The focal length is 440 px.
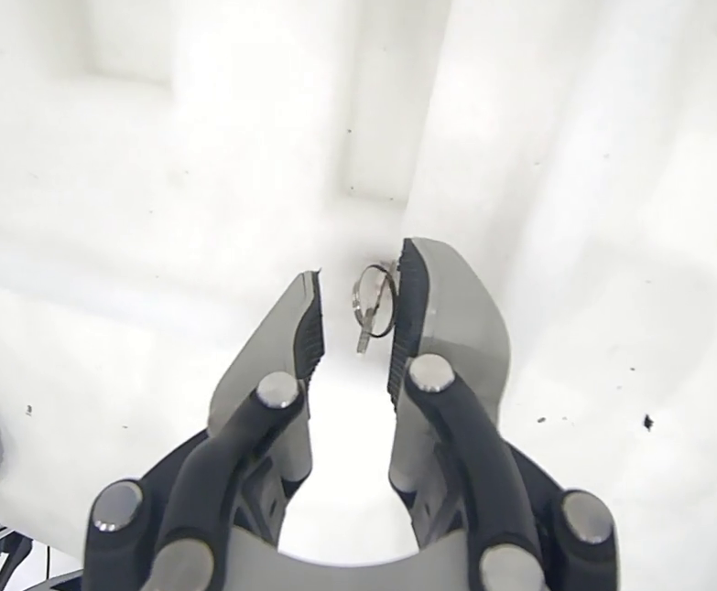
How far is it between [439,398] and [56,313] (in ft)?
0.77

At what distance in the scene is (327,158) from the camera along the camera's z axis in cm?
13.2

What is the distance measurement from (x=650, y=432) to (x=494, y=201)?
0.14 m

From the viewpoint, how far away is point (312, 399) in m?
0.22

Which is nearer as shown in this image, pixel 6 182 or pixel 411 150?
pixel 411 150

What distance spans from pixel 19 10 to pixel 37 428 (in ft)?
0.92

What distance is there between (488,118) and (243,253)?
0.10m

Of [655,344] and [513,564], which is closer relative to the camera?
[513,564]

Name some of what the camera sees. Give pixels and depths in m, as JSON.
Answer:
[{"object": "foam tray", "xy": [251, 129], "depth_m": 0.132}]

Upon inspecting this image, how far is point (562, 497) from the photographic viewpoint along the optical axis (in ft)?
0.24

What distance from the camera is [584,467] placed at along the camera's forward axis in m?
0.21

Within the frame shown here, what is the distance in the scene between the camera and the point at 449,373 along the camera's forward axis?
0.275ft

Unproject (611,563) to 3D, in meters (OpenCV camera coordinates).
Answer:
(0.038, 0.041, 0.065)

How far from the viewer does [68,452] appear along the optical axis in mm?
308

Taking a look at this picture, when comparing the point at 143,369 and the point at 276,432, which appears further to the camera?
the point at 143,369

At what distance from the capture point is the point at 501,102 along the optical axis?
0.11m

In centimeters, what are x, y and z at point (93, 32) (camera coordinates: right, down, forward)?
(-8.0, -7.9, 12.5)

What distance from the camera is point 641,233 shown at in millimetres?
146
